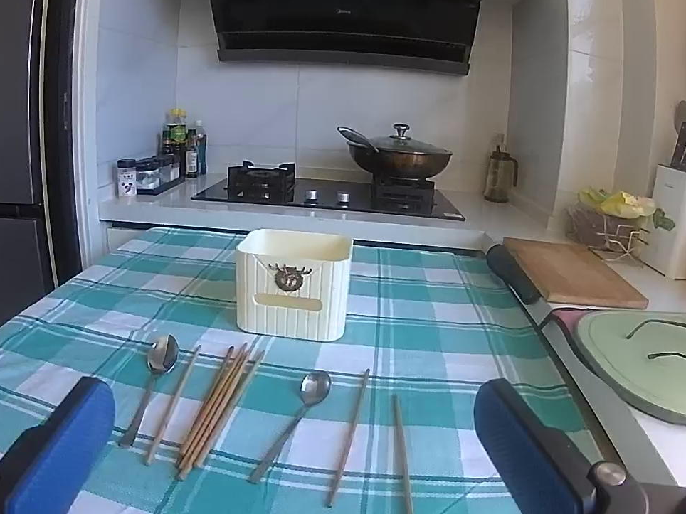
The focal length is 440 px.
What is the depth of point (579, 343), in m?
0.47
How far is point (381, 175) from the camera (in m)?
1.25
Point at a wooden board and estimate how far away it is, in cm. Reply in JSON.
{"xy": [566, 273], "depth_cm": 68.6}
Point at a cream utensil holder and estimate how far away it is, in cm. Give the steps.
Location: (293, 279)
Opposite edges: (236, 279), (348, 290)
Apparent size = √((348 − 236)² + (290 − 279)²) = 113 px
Real size ≈ 15.7 cm
Depth = focal length × real size / apparent size = 440 × 15.7 / 113 = 61.1 cm
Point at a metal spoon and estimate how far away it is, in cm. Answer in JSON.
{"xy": [317, 385], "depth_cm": 49.2}
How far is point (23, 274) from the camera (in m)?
1.18
